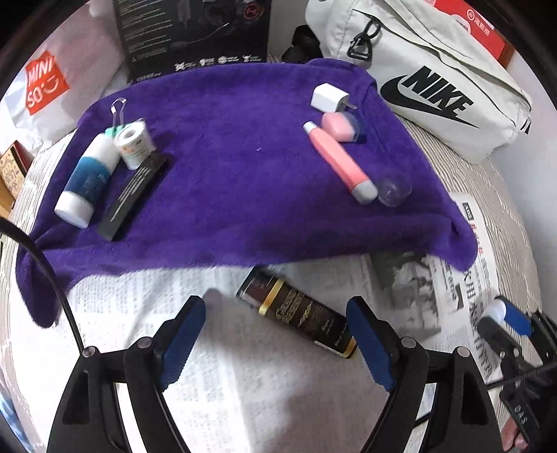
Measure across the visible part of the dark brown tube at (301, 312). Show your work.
Actual size ≈ 1.9 cm
Opposite edges: (293, 327), (310, 297)
Size in pixels = √((310 − 293)² + (327 − 297)²) = 34 px
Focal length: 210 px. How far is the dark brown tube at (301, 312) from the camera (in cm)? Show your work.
Depth = focal length × actual size ÷ size in pixels = 210 × 1.9 ÷ 34 = 11.7 cm
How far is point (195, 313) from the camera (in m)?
0.099
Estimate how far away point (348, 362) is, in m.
0.111
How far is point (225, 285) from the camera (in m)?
0.125
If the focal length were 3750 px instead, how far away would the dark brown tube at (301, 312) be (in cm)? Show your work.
Depth = focal length × actual size ÷ size in pixels = 3750 × 1.9 ÷ 34 = 209.6 cm
